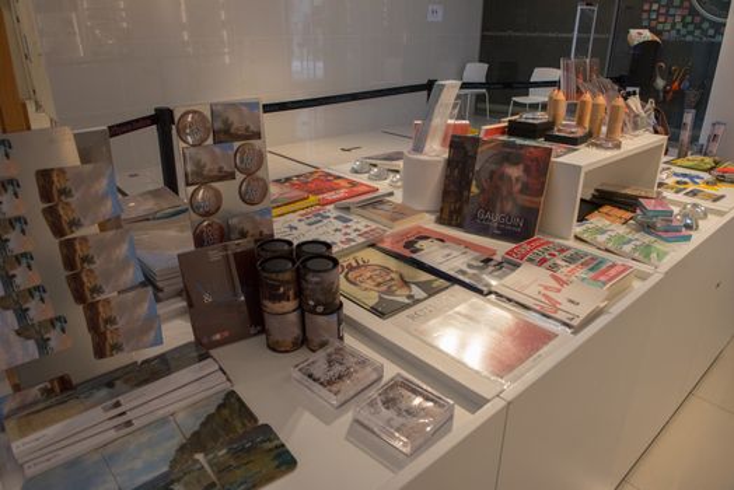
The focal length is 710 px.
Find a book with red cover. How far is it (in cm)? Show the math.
Pixel: (447, 256)
Edges: (383, 237), (507, 275)
Apparent span = √((507 − 383)² + (275 − 237)²) = 130 px
Real span ≈ 31.6 cm
Depth = focal length × real span ÷ apparent span = 710 × 31.6 ÷ 130 = 172.6 cm
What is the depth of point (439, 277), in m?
1.635
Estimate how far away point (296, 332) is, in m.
1.378
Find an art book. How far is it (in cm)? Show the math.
Pixel: (485, 338)
Edges: (411, 328), (546, 345)
Apparent span = √((546 − 411)² + (345 − 328)²) = 136 px
Real span ≈ 27.2 cm
Depth = focal length × real span ÷ apparent span = 710 × 27.2 ÷ 136 = 142.0 cm
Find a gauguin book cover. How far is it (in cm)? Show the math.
Pixel: (495, 188)
Edges: (444, 186), (544, 188)
Apparent span = √((544 − 444)² + (188 − 186)²) = 100 px
Real span ≈ 26.0 cm
Depth = focal length × real span ÷ apparent span = 710 × 26.0 ÷ 100 = 184.6 cm
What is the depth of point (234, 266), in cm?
139.5
